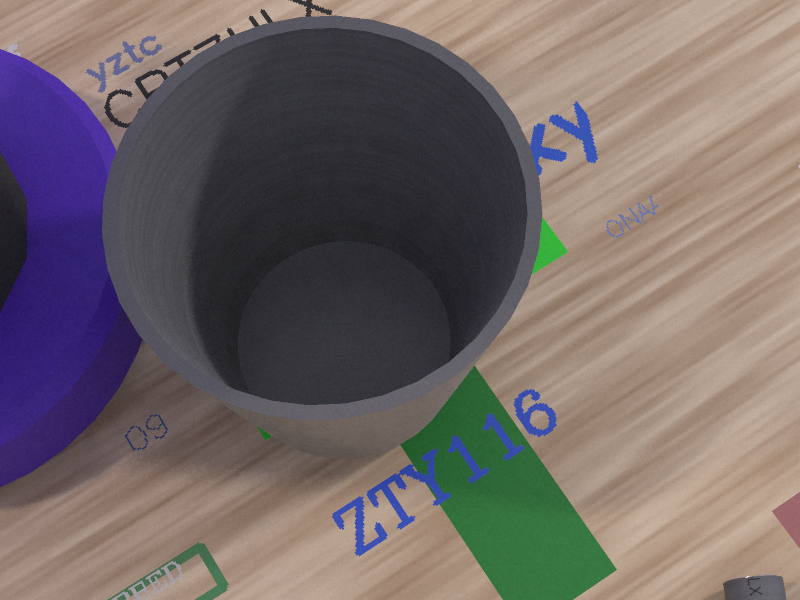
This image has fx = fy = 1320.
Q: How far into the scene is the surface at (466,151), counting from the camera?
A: approx. 29.4 centimetres
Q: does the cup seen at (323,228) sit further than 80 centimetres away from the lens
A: no
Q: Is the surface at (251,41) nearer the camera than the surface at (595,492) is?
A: yes
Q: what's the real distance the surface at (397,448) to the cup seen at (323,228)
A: approx. 6.1 centimetres
